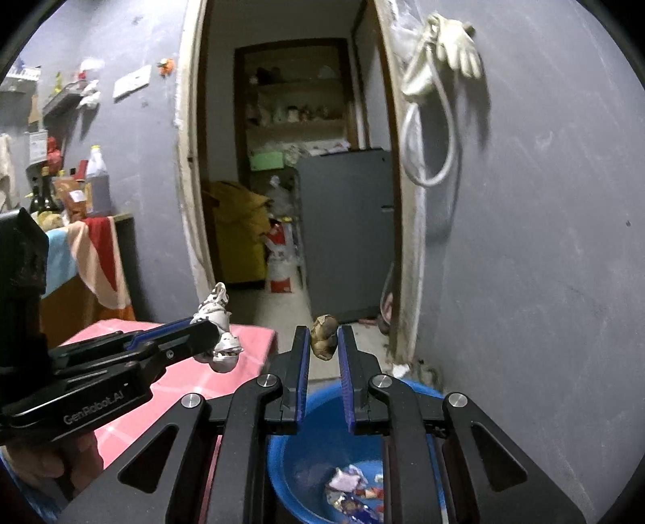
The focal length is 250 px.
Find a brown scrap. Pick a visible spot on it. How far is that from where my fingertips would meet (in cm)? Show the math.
Where the fingertips would meet: pixel (322, 336), depth: about 12.9 cm
Brown scrap: pixel (323, 337), depth: about 12.0 cm
Forward = object depth - fingertip depth = 12.0 - 12.9 = -0.9 cm
Right of the fingertips: about 0.1 cm
Down from the fingertips: about -0.2 cm
Straight-line distance = sqrt(forward^2 + right^2 + down^2) = sqrt((-0.9)^2 + 0.1^2 + (-0.2)^2) = 0.9 cm
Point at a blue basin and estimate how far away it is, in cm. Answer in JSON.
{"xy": [282, 456], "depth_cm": 26.5}
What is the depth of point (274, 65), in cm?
154.1
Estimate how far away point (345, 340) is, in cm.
10.5
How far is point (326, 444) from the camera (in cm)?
37.9
